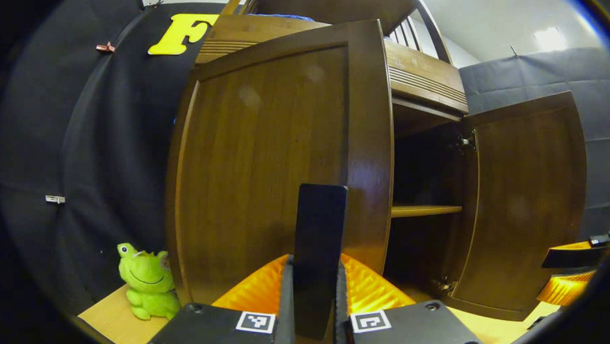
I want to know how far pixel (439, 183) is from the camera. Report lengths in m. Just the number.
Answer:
0.452
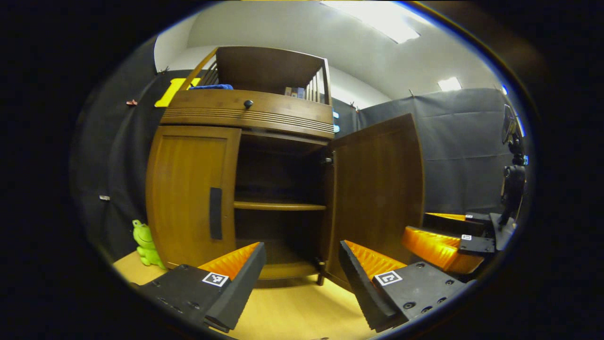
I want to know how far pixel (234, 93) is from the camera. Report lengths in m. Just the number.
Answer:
0.379
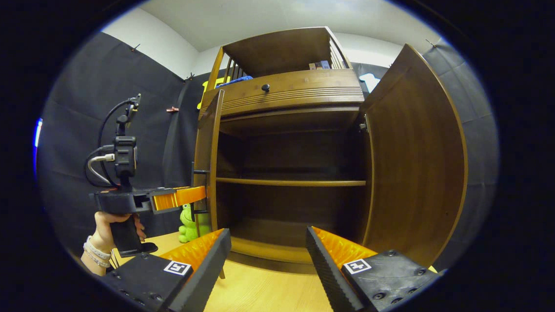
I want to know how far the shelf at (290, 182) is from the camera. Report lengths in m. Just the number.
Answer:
0.399
